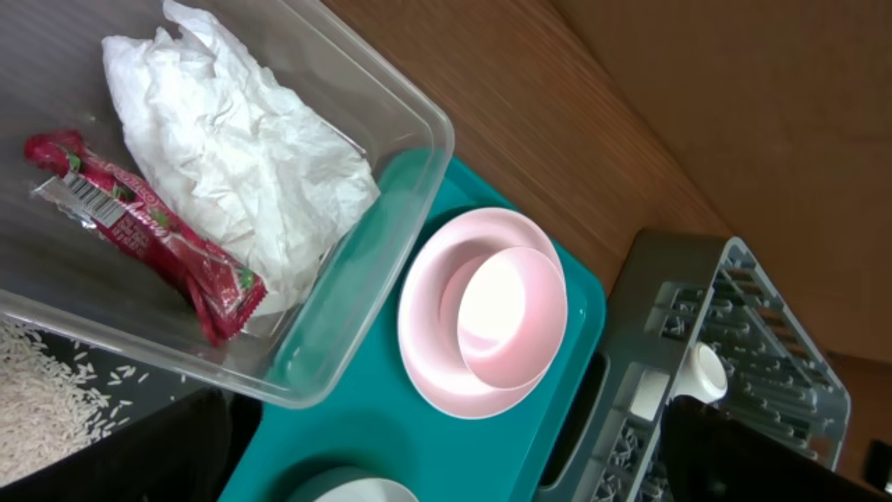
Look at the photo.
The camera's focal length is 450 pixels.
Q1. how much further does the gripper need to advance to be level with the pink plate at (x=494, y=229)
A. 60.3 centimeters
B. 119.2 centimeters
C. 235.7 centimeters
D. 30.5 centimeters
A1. D

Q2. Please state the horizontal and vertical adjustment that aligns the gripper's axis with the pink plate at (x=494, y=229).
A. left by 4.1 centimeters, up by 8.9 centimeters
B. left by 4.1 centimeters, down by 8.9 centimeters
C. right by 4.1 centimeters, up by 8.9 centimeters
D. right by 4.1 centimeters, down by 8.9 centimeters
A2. D

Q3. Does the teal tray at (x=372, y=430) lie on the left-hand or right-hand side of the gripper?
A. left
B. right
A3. A

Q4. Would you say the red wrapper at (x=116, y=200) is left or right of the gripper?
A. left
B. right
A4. A

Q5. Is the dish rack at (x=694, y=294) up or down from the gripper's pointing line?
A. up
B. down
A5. B

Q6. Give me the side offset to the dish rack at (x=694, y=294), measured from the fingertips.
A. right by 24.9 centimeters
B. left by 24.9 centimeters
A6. A

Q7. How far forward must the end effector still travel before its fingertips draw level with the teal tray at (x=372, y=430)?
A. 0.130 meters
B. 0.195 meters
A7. B

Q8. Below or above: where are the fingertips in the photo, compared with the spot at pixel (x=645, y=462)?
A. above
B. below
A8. A

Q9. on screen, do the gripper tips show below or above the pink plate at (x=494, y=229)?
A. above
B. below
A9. B

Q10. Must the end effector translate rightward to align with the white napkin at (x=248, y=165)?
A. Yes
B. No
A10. B

